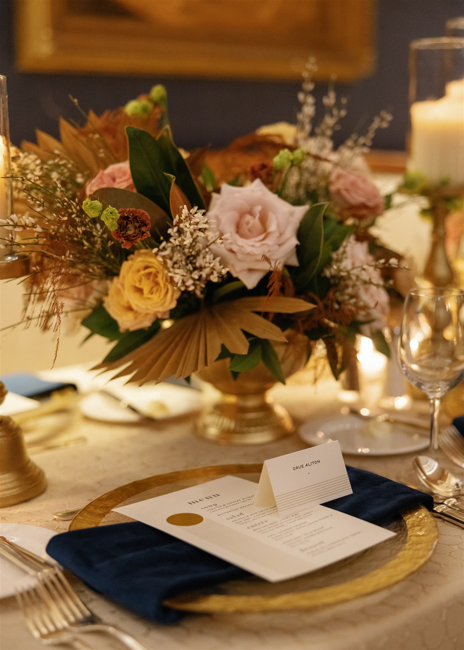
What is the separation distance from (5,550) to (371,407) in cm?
70

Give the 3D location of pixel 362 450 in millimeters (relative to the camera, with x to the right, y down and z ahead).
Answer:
(180, 172, 936)

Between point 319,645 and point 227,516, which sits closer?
point 319,645

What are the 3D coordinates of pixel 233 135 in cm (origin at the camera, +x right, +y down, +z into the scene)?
(1, -62, 224)

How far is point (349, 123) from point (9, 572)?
2.31 m

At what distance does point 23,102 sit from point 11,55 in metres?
0.12

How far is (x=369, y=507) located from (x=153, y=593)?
0.81ft

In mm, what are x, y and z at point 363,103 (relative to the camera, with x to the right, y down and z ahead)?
(506, -849, 2617)

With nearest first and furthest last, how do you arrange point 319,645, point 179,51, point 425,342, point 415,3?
point 319,645, point 425,342, point 179,51, point 415,3

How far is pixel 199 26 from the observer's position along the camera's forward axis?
80.3 inches

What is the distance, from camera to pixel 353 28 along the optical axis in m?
2.40

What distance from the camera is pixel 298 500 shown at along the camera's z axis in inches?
27.4

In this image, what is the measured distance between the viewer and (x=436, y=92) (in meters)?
1.29

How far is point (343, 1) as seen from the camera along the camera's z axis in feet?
7.71

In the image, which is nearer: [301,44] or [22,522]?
[22,522]

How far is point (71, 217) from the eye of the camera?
0.88 meters

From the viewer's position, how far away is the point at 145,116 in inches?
39.4

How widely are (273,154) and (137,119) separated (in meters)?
0.21

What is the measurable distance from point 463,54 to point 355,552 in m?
1.01

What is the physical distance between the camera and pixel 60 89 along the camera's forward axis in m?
1.83

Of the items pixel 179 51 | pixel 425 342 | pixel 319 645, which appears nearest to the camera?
pixel 319 645

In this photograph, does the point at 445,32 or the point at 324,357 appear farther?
the point at 445,32

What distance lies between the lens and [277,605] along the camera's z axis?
21.1 inches
